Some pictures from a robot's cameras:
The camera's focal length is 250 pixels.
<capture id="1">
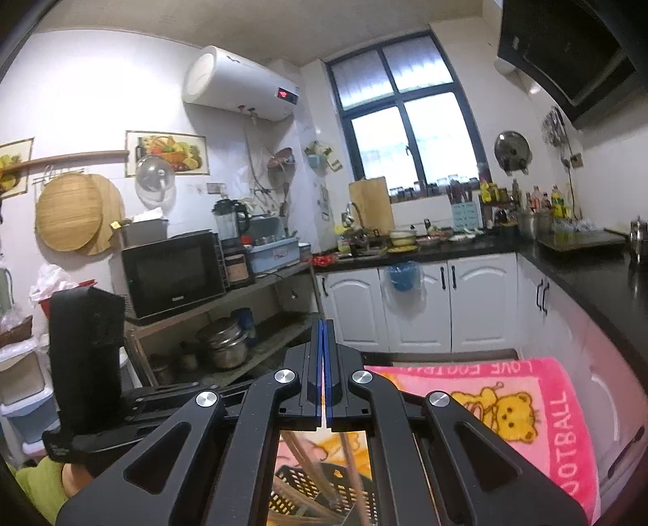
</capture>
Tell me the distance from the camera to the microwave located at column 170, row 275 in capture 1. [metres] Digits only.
0.80
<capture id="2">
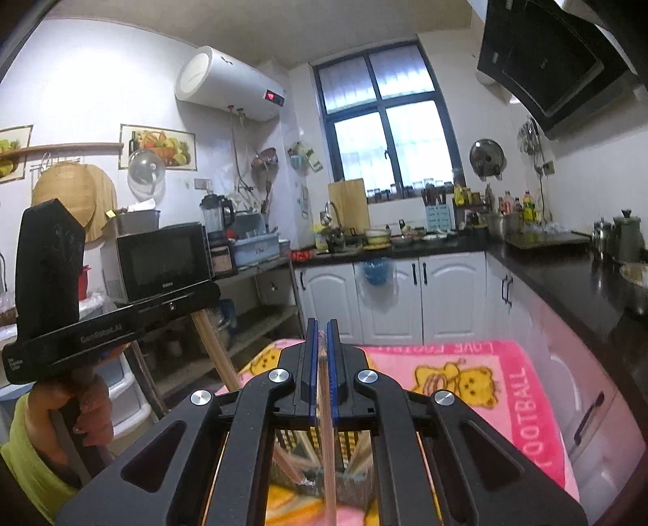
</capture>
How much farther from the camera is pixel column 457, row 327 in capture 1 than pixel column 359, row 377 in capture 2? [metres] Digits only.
1.18
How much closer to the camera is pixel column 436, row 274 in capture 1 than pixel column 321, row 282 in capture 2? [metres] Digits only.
0.40
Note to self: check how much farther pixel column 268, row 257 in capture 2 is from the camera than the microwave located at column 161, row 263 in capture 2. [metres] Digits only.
0.74
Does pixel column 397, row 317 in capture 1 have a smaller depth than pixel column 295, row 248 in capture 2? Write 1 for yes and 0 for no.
1
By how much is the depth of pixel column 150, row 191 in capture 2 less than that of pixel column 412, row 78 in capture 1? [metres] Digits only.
0.53
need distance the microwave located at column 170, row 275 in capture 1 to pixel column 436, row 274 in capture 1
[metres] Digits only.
1.27
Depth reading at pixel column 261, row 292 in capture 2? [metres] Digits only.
1.88
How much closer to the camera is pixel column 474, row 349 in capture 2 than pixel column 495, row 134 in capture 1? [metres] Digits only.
0.73
